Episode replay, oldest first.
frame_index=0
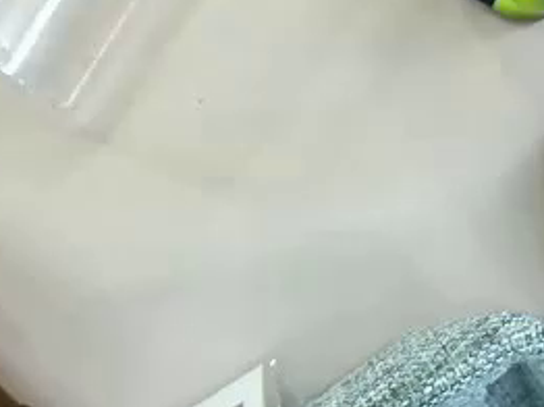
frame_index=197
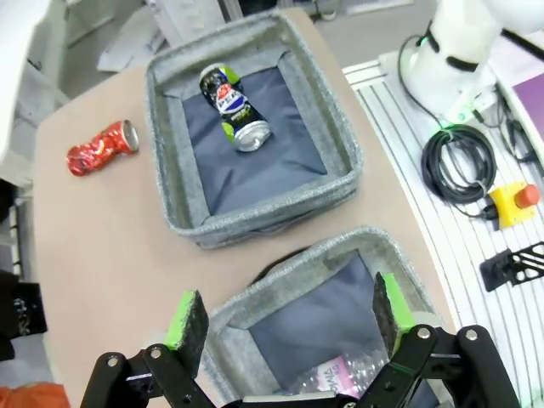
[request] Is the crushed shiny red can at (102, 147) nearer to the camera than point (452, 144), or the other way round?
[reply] crushed shiny red can at (102, 147)
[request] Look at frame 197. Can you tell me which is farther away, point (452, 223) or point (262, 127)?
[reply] point (452, 223)
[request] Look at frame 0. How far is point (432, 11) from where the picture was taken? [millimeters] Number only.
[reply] 265
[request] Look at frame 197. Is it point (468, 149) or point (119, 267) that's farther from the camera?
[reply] point (468, 149)
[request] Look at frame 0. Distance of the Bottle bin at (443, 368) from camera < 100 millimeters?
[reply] no
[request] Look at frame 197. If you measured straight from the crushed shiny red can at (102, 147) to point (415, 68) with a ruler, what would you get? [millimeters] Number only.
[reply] 568
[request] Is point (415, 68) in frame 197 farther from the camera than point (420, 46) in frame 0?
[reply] yes
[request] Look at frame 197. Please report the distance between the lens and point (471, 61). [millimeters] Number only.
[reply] 376
